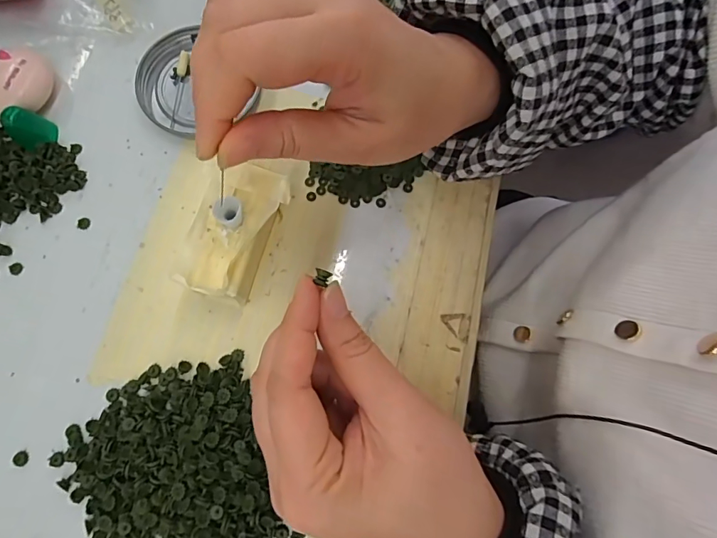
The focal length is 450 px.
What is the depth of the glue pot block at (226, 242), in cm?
24.7
